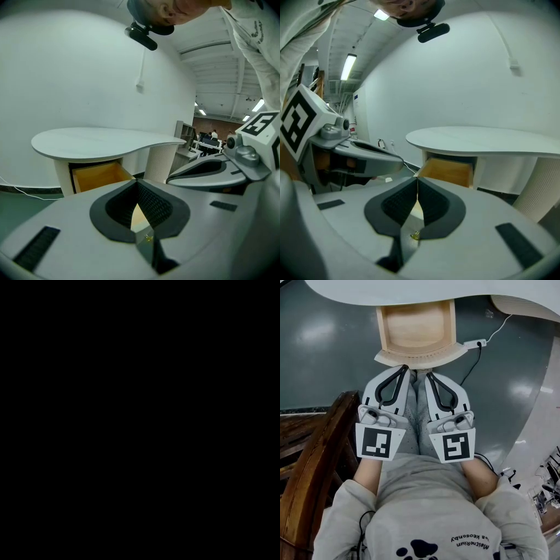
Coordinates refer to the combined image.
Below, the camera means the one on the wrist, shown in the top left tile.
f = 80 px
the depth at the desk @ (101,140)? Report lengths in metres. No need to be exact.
Depth: 0.35 m.
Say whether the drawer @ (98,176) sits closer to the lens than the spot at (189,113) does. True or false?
true
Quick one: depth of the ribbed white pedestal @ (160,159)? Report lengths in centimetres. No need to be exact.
The depth is 81 cm.
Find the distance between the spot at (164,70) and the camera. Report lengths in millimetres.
1061 mm, roughly.
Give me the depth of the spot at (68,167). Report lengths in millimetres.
The camera is 246 mm from the spot at (68,167).
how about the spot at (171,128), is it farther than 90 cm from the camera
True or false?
true
